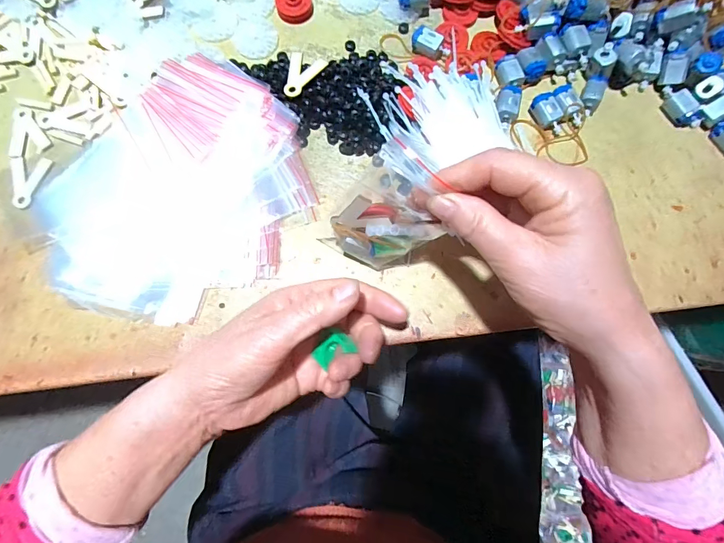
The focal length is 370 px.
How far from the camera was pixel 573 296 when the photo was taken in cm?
17.5

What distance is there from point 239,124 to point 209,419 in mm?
226

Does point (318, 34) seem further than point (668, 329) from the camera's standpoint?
No

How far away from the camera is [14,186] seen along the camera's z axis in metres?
0.304

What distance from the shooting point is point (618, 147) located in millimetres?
327

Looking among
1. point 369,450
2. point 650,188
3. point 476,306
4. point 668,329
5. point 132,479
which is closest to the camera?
point 132,479

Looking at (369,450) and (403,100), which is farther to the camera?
(369,450)

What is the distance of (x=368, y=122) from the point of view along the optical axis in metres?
0.312

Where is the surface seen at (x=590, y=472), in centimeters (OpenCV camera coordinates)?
(14.4, 12.7, 23.7)

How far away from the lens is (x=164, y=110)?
0.306 m

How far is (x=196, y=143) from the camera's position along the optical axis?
0.984ft

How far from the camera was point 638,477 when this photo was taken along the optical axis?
20.8 centimetres

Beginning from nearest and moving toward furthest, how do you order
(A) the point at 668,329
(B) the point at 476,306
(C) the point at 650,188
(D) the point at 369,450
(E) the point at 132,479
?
(E) the point at 132,479 < (B) the point at 476,306 < (C) the point at 650,188 < (D) the point at 369,450 < (A) the point at 668,329

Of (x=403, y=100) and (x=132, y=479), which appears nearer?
(x=132, y=479)

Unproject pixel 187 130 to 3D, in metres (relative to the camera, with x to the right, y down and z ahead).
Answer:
(-0.141, -0.113, 0.302)

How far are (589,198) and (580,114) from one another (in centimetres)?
20.5

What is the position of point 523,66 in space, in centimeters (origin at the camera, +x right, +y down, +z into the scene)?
(14.0, -17.8, 32.8)

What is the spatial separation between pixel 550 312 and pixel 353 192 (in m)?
0.184

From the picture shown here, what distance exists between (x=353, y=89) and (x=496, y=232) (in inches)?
7.75

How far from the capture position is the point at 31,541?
205 mm

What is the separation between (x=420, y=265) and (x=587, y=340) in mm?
139

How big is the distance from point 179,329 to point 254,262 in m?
0.076

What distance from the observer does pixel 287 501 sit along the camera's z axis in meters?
0.348
